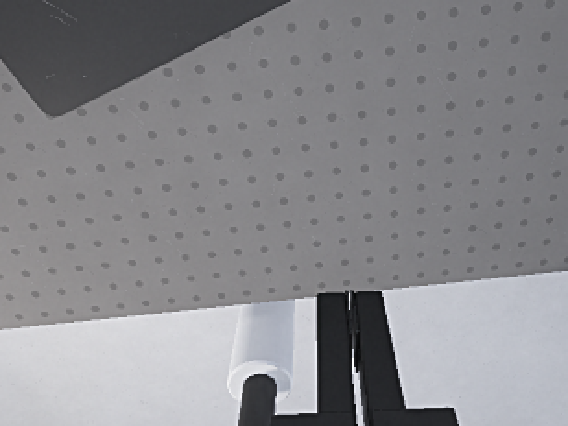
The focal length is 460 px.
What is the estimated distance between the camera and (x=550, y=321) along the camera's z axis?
141.7cm

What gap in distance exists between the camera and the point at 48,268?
1.954ft

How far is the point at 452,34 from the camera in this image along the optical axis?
0.43 m

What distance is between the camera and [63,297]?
619mm

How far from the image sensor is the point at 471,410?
1.64 meters

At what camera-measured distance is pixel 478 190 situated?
0.52 metres

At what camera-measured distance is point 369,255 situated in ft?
1.87

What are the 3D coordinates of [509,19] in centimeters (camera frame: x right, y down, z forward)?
(22.5, -19.3, 41.6)

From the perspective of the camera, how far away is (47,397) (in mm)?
1637

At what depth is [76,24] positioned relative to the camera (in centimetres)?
44.2
